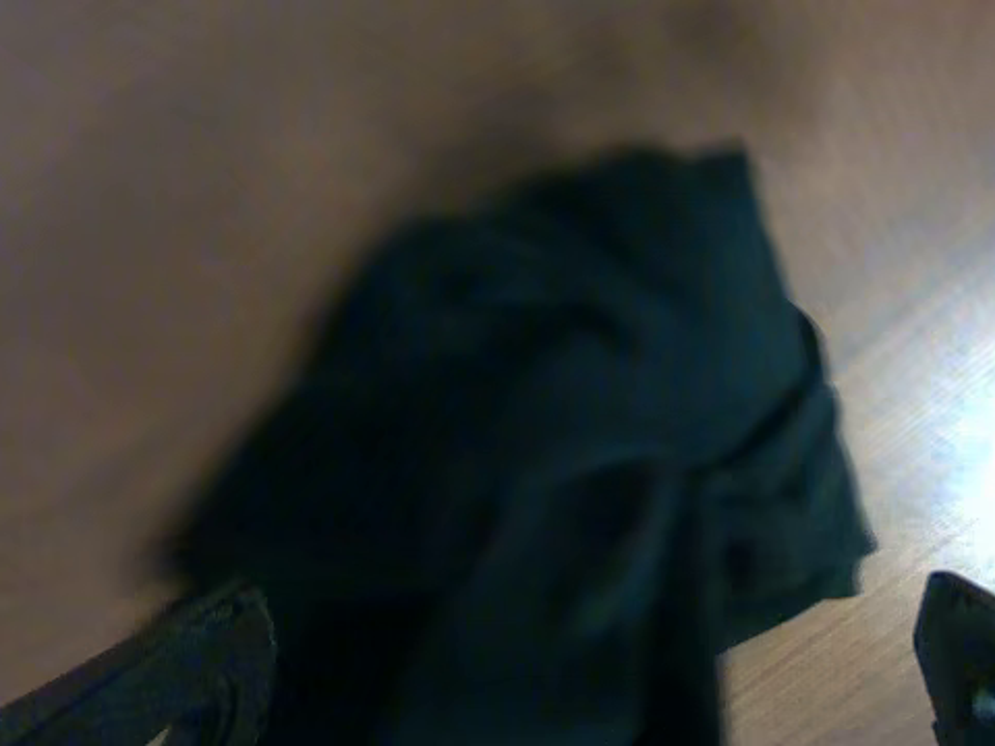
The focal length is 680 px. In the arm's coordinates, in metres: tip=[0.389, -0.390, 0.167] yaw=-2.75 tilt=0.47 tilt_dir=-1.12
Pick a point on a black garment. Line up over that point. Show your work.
Black garment: pixel (531, 504)
Going straight down, the gripper lands at: (609, 484)
Gap right in the image: about -0.026 m
Gap up in the image: about -0.007 m
Image right, in the arm's axes = (cos(yaw), sin(yaw)) = (cos(-2.75), sin(-2.75)) = (-0.924, -0.382)
Image up, in the arm's axes = (-sin(yaw), cos(yaw)) = (0.382, -0.924)
Move = gap right * image right + gap up * image up = -0.026 * (-0.924, -0.382) + (-0.007) * (0.382, -0.924) = (0.021, 0.016) m
Target = tip + move = (0.389, -0.390) + (0.021, 0.016) = (0.410, -0.374) m
Length of the move = sqrt(0.021^2 + 0.016^2) = 0.026 m
Lined up to begin with (within 0.02 m)? 0.026 >= 0.02, so no
